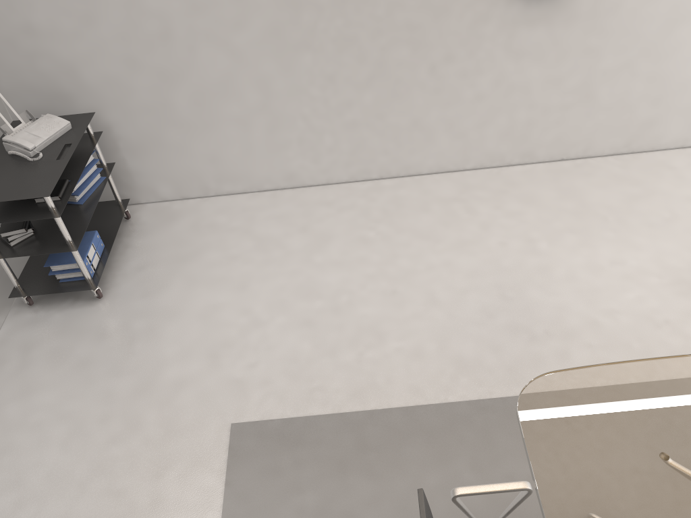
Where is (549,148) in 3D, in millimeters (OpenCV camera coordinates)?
(1560, -843, 4574)

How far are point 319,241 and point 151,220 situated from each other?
4.41ft

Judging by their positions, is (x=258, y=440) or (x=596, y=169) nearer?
(x=258, y=440)

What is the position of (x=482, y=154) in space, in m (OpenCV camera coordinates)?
(1.04, -0.80, 4.57)

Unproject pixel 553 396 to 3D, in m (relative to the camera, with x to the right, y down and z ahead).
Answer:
(0.77, 0.51, 2.23)

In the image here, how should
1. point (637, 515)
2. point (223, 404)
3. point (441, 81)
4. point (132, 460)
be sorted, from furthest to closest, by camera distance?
point (441, 81)
point (223, 404)
point (132, 460)
point (637, 515)

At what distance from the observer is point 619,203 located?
165 inches

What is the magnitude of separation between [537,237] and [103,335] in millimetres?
2850

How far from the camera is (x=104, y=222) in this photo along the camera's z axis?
170 inches

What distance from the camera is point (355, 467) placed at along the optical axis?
9.40 feet

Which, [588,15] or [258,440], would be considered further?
[588,15]

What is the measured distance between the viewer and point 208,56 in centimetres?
396

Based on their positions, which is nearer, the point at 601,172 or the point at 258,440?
the point at 258,440

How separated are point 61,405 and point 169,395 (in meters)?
0.60

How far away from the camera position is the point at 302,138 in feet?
14.4

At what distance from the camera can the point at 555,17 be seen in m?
3.91

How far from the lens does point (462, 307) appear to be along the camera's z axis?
141 inches

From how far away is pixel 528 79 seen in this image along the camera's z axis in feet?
13.7

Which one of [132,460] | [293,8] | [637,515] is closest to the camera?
[637,515]

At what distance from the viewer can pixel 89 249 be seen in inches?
152

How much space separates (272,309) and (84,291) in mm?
1324

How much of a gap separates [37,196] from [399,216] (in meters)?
2.32

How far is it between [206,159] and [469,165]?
2.00 m
